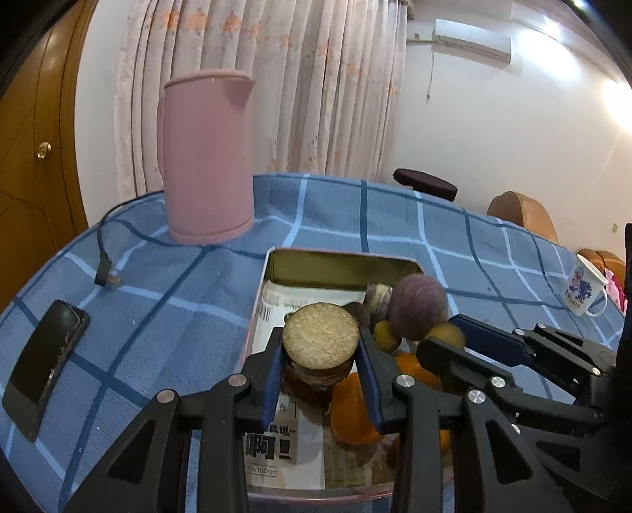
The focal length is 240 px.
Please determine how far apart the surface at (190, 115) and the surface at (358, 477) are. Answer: 358 mm
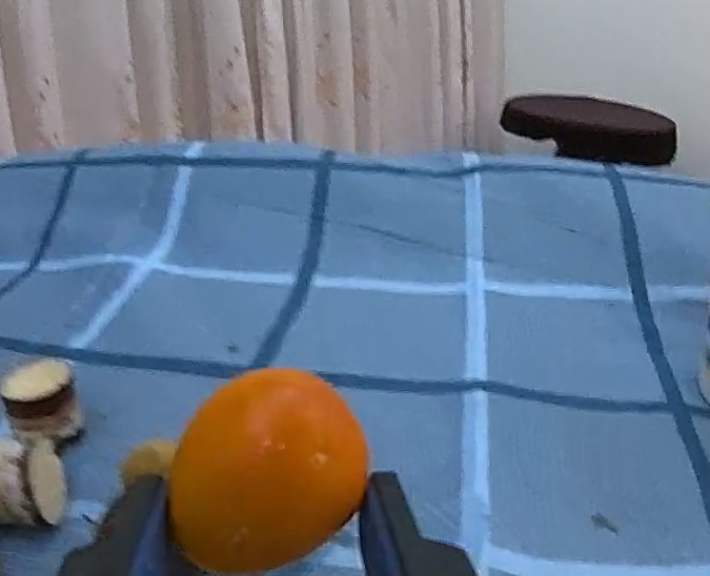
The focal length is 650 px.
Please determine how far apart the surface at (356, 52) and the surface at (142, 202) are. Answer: 1552 mm
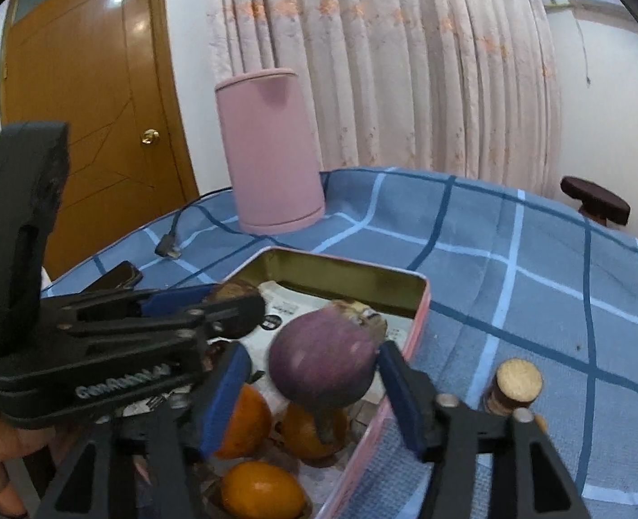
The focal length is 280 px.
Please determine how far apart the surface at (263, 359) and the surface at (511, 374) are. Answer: 170 mm
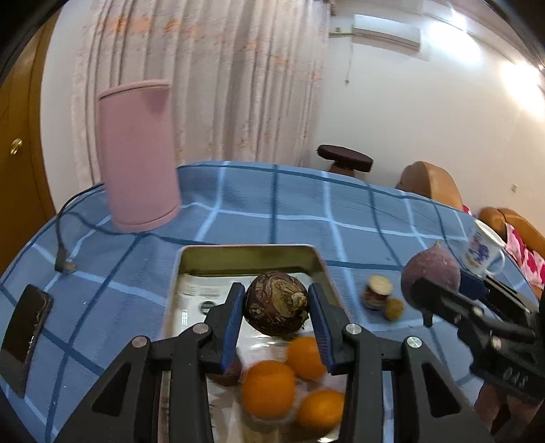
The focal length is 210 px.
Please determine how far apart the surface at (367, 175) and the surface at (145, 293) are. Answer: 2645 mm
